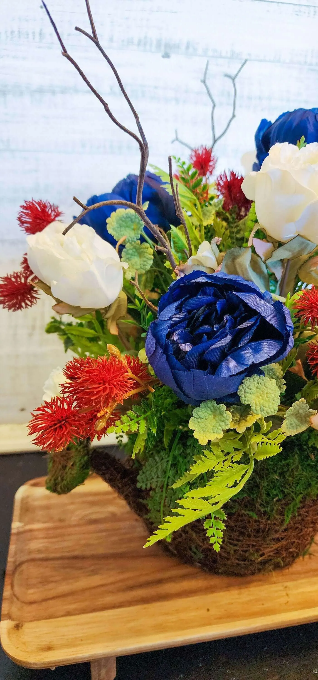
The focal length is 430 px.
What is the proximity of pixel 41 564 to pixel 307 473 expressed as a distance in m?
0.33

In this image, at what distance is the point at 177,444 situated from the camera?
1.24ft

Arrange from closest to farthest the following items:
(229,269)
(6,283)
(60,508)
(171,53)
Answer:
(229,269)
(6,283)
(60,508)
(171,53)

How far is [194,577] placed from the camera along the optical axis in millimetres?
474

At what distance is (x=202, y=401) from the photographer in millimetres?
293

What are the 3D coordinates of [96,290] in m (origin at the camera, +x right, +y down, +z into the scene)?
(-0.04, -0.03, 0.30)

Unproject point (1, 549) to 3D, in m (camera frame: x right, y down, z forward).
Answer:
(-0.24, 0.32, 0.66)

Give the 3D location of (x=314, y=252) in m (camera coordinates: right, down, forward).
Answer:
(0.12, -0.07, 0.33)

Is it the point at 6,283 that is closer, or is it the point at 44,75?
the point at 6,283

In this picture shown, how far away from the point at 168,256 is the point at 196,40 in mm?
582

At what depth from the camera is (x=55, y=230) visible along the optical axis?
0.34 metres

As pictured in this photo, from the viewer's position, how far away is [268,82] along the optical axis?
741mm

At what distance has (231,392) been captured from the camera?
27 cm

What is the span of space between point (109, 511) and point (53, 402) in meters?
0.35

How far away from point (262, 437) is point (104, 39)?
2.20ft

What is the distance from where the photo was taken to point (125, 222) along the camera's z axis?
351 mm

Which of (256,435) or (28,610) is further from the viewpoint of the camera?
(28,610)

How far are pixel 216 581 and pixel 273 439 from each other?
0.79ft

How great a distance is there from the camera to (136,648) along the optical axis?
1.34 feet

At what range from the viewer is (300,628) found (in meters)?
0.52

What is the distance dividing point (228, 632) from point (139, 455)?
19 cm

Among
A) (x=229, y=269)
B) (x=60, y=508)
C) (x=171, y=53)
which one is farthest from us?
(x=171, y=53)

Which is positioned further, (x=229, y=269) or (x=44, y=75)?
(x=44, y=75)
